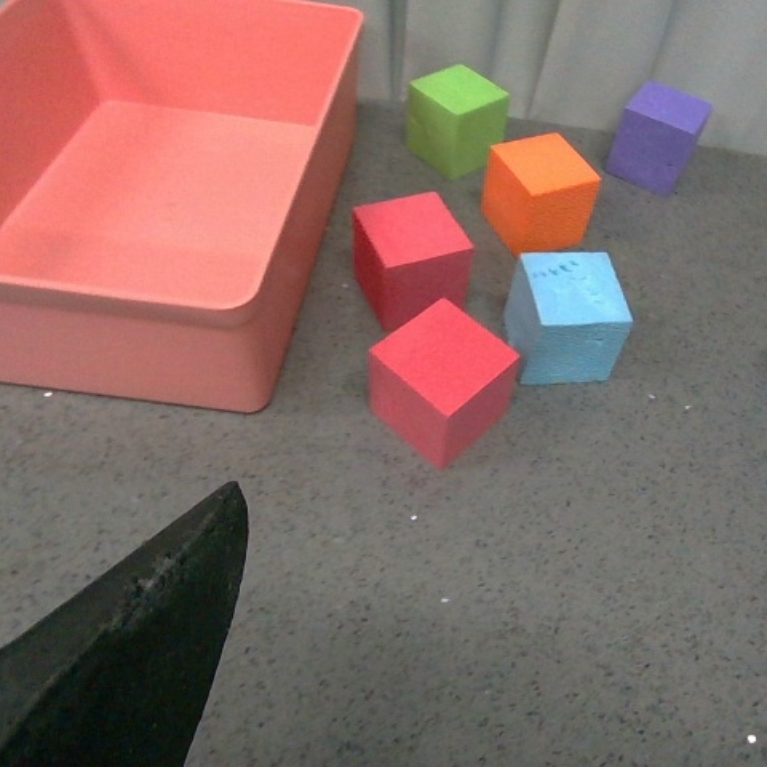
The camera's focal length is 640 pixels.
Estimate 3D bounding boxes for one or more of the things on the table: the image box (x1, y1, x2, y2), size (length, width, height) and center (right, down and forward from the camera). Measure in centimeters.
red cube: [369, 299, 519, 468]; [6.4, 6.2, 5.7]; [3.3, 0.5, 36.3] cm

